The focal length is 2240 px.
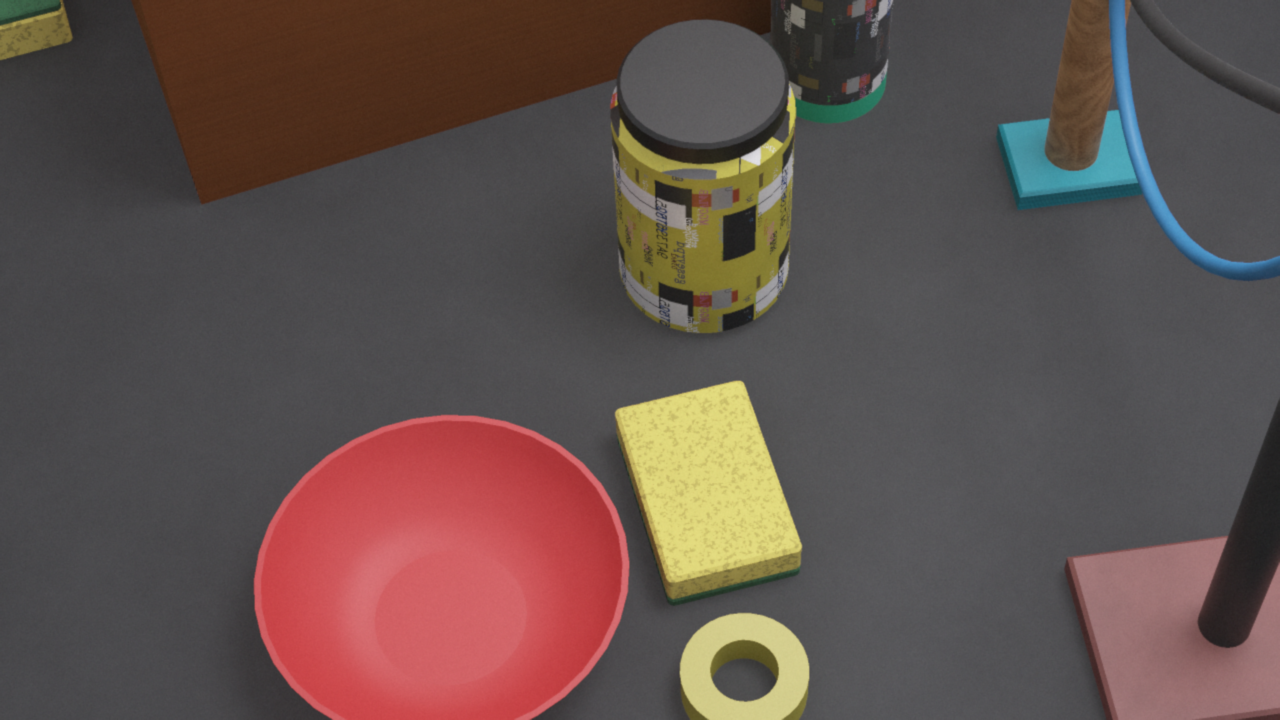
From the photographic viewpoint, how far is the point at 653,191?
1077mm

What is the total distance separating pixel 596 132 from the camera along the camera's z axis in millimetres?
1249

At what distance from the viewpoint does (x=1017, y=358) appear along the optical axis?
1.153 meters

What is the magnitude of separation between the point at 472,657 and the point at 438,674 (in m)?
0.018

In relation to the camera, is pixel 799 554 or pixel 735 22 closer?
pixel 799 554

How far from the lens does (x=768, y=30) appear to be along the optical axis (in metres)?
1.286

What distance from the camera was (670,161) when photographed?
3.475 feet

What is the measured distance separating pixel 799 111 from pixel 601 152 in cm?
11.3

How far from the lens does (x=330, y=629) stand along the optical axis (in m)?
1.061

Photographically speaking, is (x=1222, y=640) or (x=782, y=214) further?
(x=782, y=214)

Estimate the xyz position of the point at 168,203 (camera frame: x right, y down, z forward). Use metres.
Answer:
(-0.259, -0.086, 1.228)

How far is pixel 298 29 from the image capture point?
1150 mm

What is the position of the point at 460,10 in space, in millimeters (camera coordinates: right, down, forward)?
(-95, -185, 1182)

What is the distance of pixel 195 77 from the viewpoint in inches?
45.28

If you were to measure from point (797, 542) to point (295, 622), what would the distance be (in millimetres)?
240

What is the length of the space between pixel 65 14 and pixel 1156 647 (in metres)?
0.711

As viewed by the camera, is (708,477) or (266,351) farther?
(266,351)
